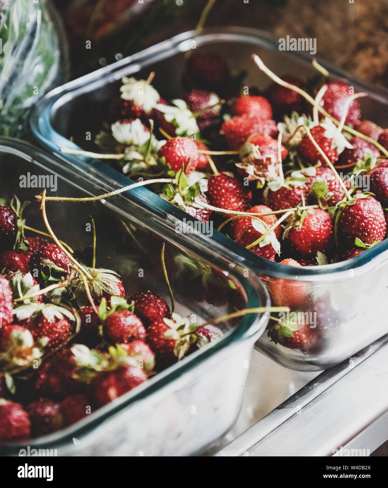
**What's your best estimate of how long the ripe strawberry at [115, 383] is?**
about 0.9in

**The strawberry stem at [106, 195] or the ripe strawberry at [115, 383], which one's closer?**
the ripe strawberry

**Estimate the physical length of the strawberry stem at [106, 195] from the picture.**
about 2.6in

